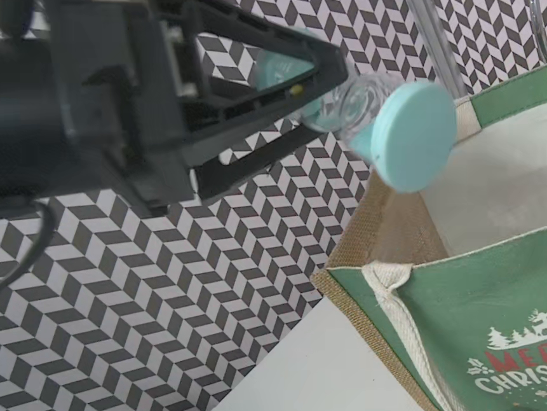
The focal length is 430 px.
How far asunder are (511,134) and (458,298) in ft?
0.653

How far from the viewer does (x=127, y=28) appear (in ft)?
0.565

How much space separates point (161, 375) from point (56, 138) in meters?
0.592

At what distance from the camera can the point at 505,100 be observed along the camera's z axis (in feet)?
1.111

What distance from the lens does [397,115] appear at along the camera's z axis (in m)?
0.171

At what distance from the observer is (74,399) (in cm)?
68.0

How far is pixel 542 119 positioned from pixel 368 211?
0.171 metres

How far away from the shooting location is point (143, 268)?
2.232ft

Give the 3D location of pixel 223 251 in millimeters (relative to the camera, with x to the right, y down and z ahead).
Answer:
(-66, 69, 714)

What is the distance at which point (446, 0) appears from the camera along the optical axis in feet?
2.288

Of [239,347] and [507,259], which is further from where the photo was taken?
[239,347]

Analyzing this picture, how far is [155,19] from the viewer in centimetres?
18.1

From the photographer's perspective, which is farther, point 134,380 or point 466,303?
point 134,380

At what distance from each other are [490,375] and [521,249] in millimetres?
110

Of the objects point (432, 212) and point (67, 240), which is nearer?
point (432, 212)

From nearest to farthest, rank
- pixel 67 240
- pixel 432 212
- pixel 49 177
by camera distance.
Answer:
pixel 49 177 < pixel 432 212 < pixel 67 240

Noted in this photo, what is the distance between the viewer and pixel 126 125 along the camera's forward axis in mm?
170

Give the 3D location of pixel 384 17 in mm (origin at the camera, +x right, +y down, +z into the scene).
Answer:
(200, -310, 749)

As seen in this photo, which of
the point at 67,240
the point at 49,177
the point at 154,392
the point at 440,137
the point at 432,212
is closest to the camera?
the point at 440,137

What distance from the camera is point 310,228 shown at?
75.8 centimetres

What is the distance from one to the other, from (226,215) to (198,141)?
1.748ft

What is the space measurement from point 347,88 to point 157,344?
587 millimetres

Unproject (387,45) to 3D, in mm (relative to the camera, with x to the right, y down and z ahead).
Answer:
(208, -269, 758)
